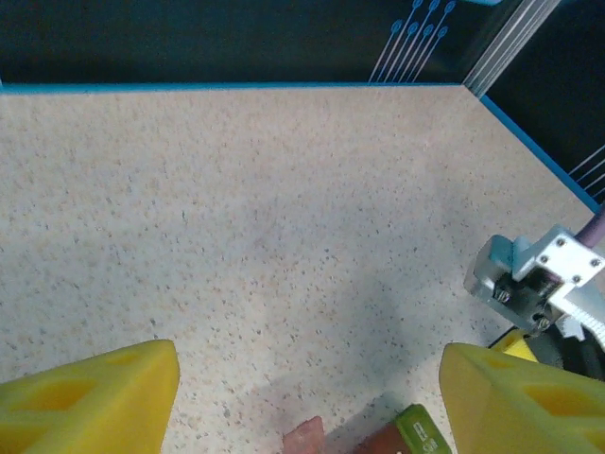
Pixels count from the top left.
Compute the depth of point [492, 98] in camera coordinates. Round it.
Estimated at 75 cm.

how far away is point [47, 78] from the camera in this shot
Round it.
Close to 39 cm.

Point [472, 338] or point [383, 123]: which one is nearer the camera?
Point [472, 338] is closest.

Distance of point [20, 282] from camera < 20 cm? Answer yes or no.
No.

